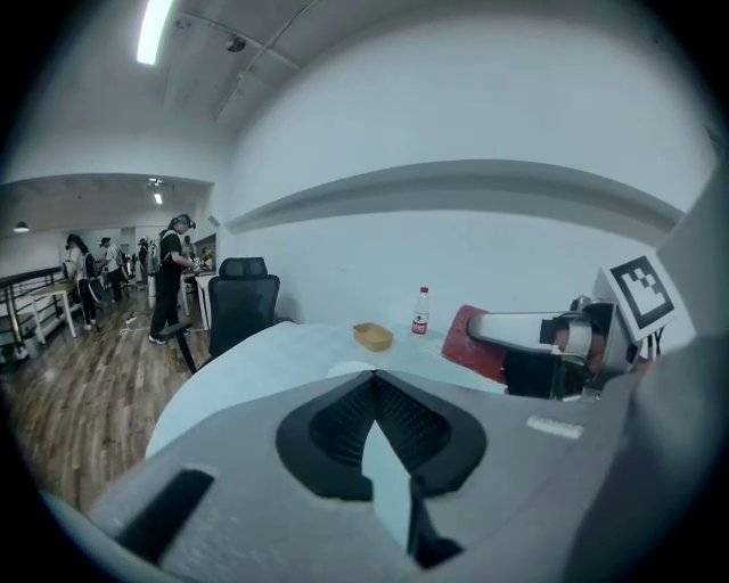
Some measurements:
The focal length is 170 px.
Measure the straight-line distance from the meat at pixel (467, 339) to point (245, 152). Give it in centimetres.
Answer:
283.4 centimetres
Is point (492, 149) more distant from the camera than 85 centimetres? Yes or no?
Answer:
no
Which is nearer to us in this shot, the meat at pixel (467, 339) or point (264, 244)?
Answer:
the meat at pixel (467, 339)
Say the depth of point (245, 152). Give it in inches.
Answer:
61.6 inches
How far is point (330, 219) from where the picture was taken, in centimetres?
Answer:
109.6 centimetres
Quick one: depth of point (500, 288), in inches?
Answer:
25.2 inches
